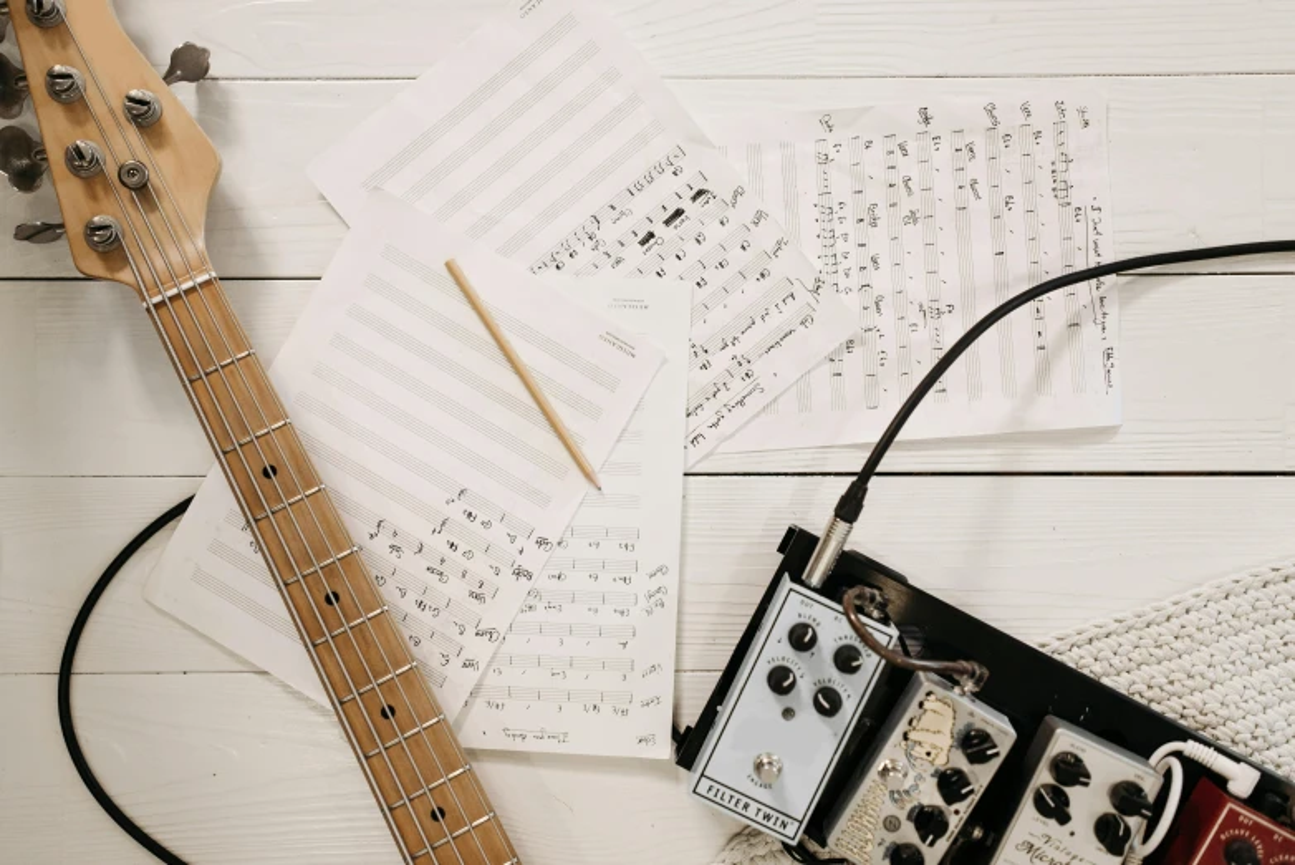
> Find the true width of the sheet music paper at (421, 448). Roughly is fine. Don't use digits.
twenty-one centimetres
> Please tell me how long the wooden pencil at (522, 372) is. Roughly is fine. Don't use digits.
seventeen centimetres
> From end to end, how long is the sheet music paper at (421, 448)? Roughly is fine. Don't use digits.
thirty centimetres
> dist the guitar fret at (457, 836) to the wooden pencil at (522, 372)? Roughly is fine. Don't use digits.
twenty-eight centimetres
> What length does the guitar fret at (457, 836) have? Roughly is fine. Don't use digits.
five centimetres
> Report the depth value at the sheet music paper at (421, 448). Roughly is fine. Don't use digits.
seventy-eight centimetres
> Would the wooden pencil at (522, 372) make it through a 2 centimetres-wide passage? Return a boolean.
true
